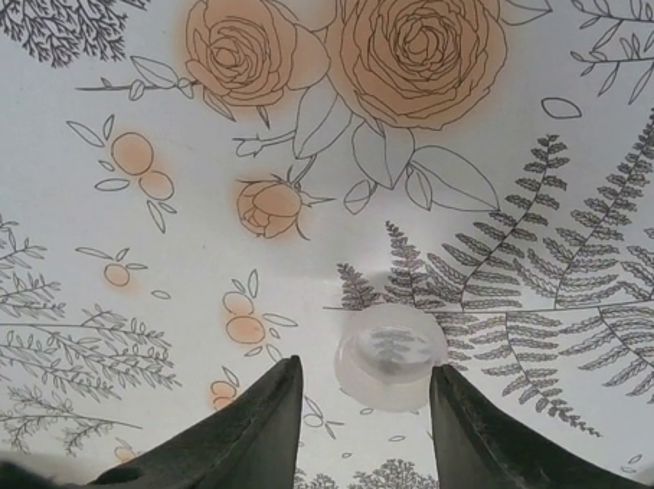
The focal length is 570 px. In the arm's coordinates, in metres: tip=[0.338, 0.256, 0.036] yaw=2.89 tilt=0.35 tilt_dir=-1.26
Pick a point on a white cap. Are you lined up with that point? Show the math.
White cap: pixel (393, 355)
Spot straight below the gripper: (380, 324)
Offset right in the picture: about 0.004 m
Offset up in the picture: about -0.011 m
Picture right, in the arm's axes = (cos(yaw), sin(yaw)) = (cos(2.89), sin(2.89)) = (-0.969, 0.249)
Picture up, in the arm's axes = (-sin(yaw), cos(yaw)) = (-0.249, -0.969)
Move = offset right * picture right + offset up * picture up = 0.004 * (-0.969, 0.249) + (-0.011) * (-0.249, -0.969) = (-0.001, 0.012) m
Goal = tip + move = (0.338, 0.256) + (-0.001, 0.012) = (0.337, 0.268) m
Length of the move = sqrt((-0.001)^2 + 0.012^2) = 0.012 m
Lined up (within 0.02 m)? 0.012 < 0.02, so yes
